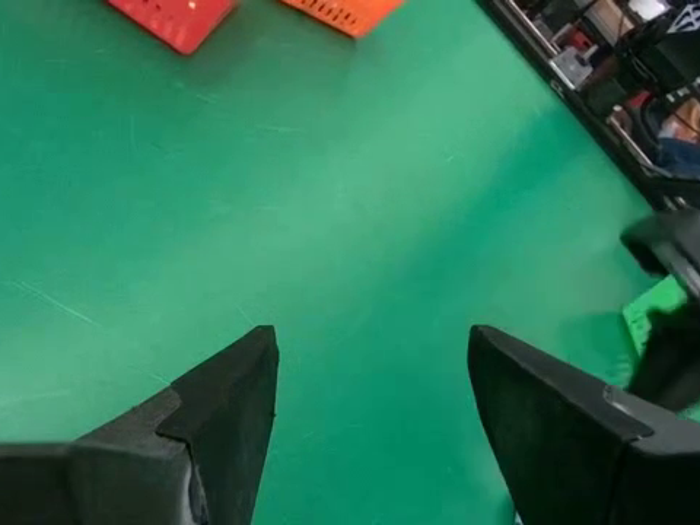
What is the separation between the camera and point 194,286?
18.3cm

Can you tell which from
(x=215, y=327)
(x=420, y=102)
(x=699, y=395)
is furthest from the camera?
(x=420, y=102)

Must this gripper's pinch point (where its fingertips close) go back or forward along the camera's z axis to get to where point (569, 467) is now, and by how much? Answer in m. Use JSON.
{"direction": "back", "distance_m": 0.040}

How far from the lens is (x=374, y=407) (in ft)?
0.681

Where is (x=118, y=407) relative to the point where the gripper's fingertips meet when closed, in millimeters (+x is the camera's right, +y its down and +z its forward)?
(-78, 26, 35)

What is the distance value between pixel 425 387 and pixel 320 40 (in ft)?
0.830

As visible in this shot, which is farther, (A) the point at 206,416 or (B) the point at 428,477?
(B) the point at 428,477

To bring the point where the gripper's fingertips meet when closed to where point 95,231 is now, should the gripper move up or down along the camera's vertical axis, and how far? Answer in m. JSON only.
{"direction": "up", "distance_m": 0.031}

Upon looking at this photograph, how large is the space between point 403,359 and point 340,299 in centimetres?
4.3

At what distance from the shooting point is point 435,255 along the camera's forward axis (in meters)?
0.296

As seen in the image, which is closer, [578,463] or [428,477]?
[578,463]

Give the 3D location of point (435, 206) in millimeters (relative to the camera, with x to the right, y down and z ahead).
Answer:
(58, -38, 325)

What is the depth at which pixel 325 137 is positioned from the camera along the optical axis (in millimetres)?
287

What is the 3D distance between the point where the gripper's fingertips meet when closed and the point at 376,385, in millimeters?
111

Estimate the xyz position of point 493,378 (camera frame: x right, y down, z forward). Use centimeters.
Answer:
(2.8, 2.3, 9.3)

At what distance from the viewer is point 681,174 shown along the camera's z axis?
643 millimetres

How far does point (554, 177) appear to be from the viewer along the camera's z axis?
499mm

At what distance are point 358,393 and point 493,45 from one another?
540mm

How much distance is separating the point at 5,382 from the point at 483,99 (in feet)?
1.536

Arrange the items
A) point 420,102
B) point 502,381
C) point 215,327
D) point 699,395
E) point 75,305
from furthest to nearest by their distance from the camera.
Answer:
point 420,102, point 699,395, point 215,327, point 75,305, point 502,381

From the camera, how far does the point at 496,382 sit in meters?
0.092

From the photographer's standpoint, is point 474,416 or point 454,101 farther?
point 454,101

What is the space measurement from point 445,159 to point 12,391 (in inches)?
12.37

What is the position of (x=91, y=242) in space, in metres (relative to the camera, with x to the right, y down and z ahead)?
(-0.093, -0.007, 0.166)

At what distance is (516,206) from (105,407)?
0.356 m

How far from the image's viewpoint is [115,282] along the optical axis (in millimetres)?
164

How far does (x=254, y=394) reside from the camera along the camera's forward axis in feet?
0.276
